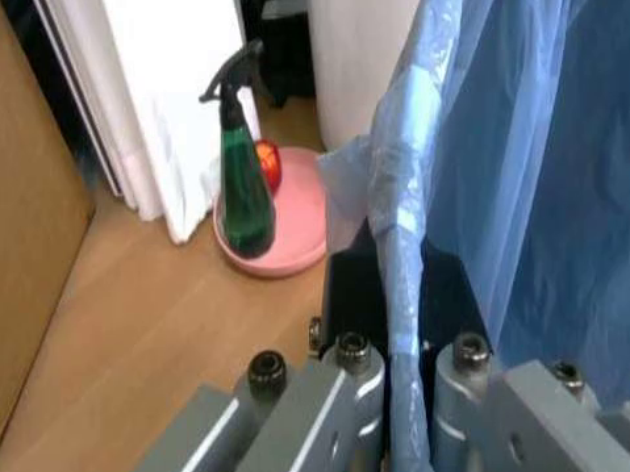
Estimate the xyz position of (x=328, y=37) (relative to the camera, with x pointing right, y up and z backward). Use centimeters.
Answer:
(2.1, 22.2, -63.5)

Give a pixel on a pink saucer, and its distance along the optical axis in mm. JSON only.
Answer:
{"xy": [290, 220], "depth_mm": 676}

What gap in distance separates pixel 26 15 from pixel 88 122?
0.13 meters

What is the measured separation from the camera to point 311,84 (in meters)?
0.86

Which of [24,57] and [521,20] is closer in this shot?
[521,20]

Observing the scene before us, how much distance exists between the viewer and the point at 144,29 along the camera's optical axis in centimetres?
54.4

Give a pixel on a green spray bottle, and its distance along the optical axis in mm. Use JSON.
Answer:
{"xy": [243, 179], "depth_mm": 590}

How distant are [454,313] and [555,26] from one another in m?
0.10

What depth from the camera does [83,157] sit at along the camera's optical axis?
0.76 metres

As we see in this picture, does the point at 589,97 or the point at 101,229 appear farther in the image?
the point at 101,229

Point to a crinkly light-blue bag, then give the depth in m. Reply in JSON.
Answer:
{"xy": [618, 187], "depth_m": 0.188}

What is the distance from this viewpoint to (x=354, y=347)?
0.09 m

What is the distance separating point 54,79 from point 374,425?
0.76m

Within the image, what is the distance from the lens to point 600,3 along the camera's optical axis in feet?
0.52

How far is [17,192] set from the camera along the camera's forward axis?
56.9 centimetres

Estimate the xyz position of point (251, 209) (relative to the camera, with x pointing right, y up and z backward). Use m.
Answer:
(-0.087, 0.028, -0.608)

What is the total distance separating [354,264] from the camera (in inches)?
4.83

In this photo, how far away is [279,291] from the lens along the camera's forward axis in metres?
0.62

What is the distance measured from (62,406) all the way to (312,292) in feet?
1.08
